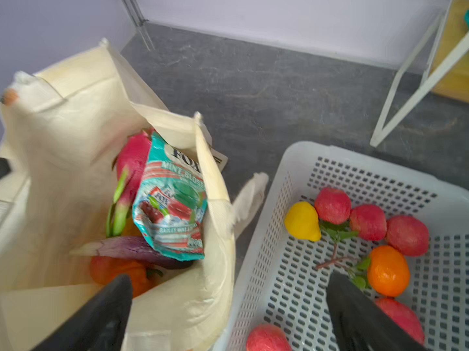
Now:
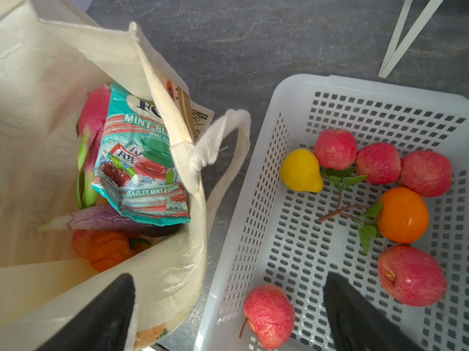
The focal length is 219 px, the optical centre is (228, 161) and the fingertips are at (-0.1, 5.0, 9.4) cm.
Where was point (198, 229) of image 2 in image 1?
[214, 267]
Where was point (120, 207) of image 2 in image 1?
[153, 241]
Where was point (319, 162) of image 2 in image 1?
[318, 215]
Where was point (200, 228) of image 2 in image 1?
[218, 266]
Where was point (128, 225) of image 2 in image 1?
[149, 256]
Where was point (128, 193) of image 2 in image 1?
[160, 230]
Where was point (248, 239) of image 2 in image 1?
[255, 280]
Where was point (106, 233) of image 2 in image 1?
[128, 262]
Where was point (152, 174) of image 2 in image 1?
[180, 214]
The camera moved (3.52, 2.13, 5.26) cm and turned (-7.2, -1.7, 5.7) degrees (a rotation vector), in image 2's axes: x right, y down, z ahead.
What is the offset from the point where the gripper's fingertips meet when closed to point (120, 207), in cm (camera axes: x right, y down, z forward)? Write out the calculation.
Same point in image 1: (153, 241)
Lens distortion: small
With the camera's turn undone = (153, 241) rotated by (7.2, 1.7, -5.7) degrees = (169, 217)
Parallax in x = 169 - 120 = 49 px
Pixels from centre = 169 - 228 = -59 px
Depth = (focal length · move right - pixels from centre · move ahead) / parallax = (219 · 3.52 - (-59) · 5.26) / 49 = (770.88 - (-310.34)) / 49 = 1081.22 / 49 = 22.1 cm
Right of the camera ≈ -10.9 cm
Down from the camera ≈ 4.4 cm
From the fingertips = (right, down, depth) - fingertips = (-10.9, 4.4, 22.1) - (-0.1, 5.0, 9.4) = (-10.8, -0.6, 12.7) cm
Is that point where the fingertips would close? no
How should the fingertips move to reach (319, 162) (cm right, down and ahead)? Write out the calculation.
Same point in image 1: (318, 215)
Lens distortion: small, but non-square pixels can throw off triangulation
Depth ≈ 31.4 cm
Right of the camera = (x - centre x) · depth / focal length = (319 - 228) · 31.4 / 219 = 13.0 cm
Down from the camera = (y - centre y) · depth / focal length = (162 - 161) · 31.4 / 219 = 0.1 cm
From the fingertips = (right, down, depth) - fingertips = (13.0, 0.1, 31.4) - (-0.1, 5.0, 9.4) = (13.1, -4.9, 22.0) cm
Is that point where the fingertips would close? no
